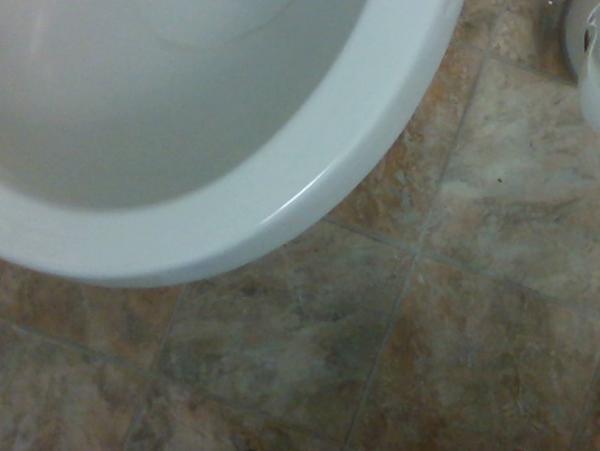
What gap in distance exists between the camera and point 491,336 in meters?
0.87

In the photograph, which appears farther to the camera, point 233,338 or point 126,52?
point 233,338

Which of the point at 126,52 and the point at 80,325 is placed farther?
the point at 80,325

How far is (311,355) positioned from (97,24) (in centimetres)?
37.2

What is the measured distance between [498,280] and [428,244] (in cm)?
7.2

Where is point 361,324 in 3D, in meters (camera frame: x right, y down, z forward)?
(0.057, 0.092, 0.884)

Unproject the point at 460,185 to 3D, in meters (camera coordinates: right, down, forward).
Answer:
(0.150, -0.037, 0.872)

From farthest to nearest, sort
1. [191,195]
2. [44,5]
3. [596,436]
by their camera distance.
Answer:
1. [596,436]
2. [44,5]
3. [191,195]

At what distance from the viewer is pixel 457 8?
0.54m

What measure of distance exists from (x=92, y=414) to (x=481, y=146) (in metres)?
0.44

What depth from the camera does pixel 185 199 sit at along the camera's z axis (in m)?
0.53

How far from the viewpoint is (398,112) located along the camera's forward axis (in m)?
0.52

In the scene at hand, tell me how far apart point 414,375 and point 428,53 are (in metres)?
0.44

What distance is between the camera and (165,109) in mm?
654

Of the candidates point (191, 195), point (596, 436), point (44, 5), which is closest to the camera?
point (191, 195)

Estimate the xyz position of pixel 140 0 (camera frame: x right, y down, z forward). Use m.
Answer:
(-0.119, -0.168, 0.706)

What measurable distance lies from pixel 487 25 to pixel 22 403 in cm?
55.9

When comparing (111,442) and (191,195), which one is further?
(111,442)

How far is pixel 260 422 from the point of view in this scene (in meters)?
0.90

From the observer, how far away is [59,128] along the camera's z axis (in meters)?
0.62

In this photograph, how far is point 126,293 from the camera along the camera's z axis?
0.90m

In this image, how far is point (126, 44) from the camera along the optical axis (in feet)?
2.25

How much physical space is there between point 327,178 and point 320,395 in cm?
42.0
